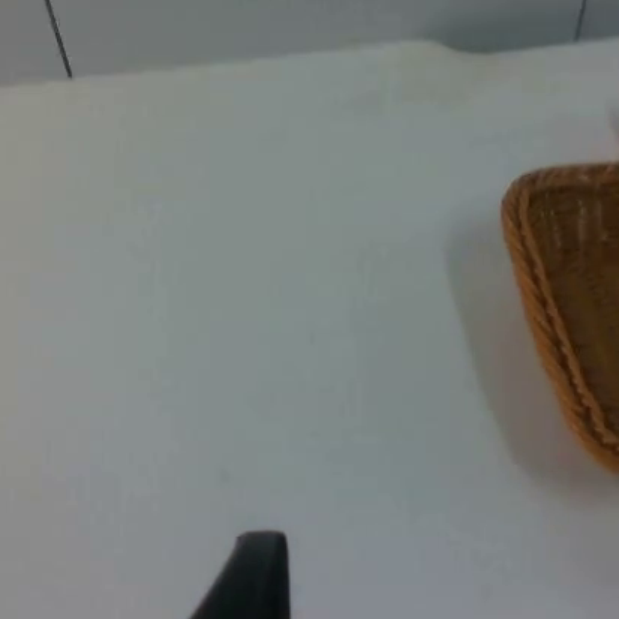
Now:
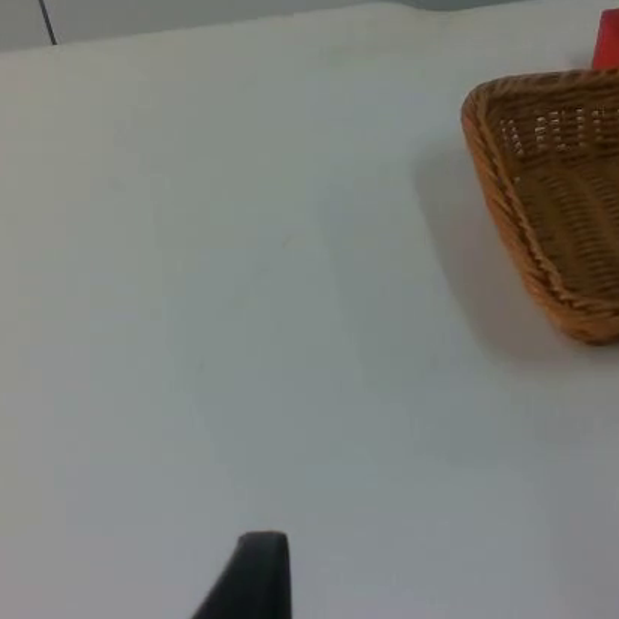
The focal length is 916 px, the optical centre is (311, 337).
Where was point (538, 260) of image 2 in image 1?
[580, 393]
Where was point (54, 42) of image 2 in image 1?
[69, 74]
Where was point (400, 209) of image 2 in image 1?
[432, 295]
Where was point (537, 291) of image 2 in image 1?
[577, 429]
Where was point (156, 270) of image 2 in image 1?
[177, 358]
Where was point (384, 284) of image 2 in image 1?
[413, 385]
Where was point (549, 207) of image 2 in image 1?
[588, 306]
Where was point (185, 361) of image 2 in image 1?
[206, 469]
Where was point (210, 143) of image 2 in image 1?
[234, 206]
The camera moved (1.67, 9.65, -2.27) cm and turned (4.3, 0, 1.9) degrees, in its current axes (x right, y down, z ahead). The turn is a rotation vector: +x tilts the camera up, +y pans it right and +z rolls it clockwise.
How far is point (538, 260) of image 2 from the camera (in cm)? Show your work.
In image 1: (580, 393)
Lens distortion: small
Without the rotation = (580, 393) rotated by (-4.3, 0, -1.9) degrees = (585, 453)
Parallax in y = 453 − 260 = 193 px
Pixels from centre = 453 − 337 = 116 px
Depth = (focal length × move down − pixels from centre × move ahead) / parallax = (916 × 9.65 − 116 × (-2.27)) / 193 = (8839.4 − (-263.32)) / 193 = 9102.72 / 193 = 47.2 cm
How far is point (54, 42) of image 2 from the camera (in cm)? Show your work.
In image 1: (69, 74)
Lens distortion: small
Without the rotation = (69, 74) rotated by (-4.3, 0, -1.9) degrees = (66, 155)
Parallax in y = 155 − 42 = 113 px
Pixels from centre = 155 − 337 = -182 px
Depth = (focal length × move down − pixels from centre × move ahead) / parallax = (916 × 9.65 − (-182) × (-2.27)) / 113 = (8839.4 − 413.14) / 113 = 8426.26 / 113 = 74.6 cm
